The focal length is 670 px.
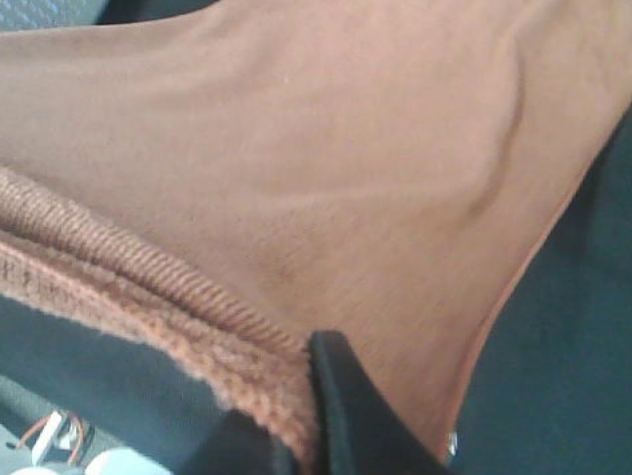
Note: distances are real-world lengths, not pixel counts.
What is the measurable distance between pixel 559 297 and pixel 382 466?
1.284ft

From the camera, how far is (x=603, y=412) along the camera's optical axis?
423 millimetres

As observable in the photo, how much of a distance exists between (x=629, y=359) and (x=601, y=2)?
0.777 feet

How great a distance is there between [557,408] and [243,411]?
38.6 centimetres

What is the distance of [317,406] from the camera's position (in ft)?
0.320

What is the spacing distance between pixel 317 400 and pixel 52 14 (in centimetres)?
52.1

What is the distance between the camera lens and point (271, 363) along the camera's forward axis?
104 millimetres

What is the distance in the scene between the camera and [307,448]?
89mm

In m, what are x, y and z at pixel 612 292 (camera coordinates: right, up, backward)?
(0.188, -0.034, -0.432)

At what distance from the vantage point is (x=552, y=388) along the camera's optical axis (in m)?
0.433

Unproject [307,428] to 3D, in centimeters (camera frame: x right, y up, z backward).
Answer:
(-0.1, -2.6, -9.2)

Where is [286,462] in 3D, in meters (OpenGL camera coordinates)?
(-0.003, -0.026, -0.079)

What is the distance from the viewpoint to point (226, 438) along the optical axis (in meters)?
0.084

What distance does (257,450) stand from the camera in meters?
0.081

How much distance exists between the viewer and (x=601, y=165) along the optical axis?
44.5 cm

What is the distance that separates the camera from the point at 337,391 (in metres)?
0.095
